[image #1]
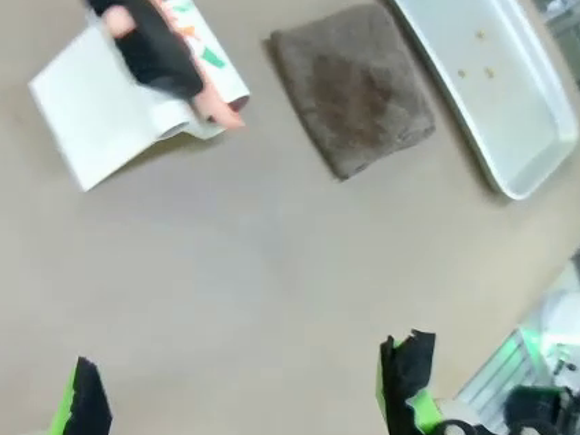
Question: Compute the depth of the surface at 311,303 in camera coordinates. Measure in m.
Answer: 0.442 m

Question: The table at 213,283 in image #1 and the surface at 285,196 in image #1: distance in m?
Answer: 0.108 m

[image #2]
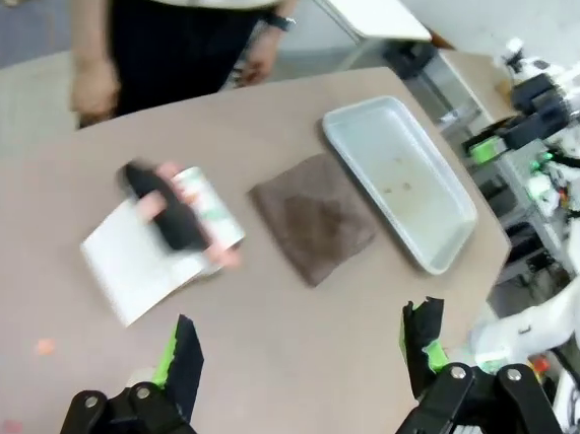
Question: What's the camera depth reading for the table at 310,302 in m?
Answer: 0.482 m

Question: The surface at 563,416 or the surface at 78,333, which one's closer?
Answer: the surface at 78,333

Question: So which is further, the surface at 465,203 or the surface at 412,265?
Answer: the surface at 465,203

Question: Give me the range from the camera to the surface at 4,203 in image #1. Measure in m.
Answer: 0.331 m

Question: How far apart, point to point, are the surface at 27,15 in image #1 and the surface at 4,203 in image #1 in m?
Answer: 0.172 m

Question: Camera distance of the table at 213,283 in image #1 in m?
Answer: 0.401 m

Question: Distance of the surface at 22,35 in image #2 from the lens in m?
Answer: 1.277 m

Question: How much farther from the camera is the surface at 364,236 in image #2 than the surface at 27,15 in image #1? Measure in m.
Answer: 0.195 m

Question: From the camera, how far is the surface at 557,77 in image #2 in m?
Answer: 0.377 m

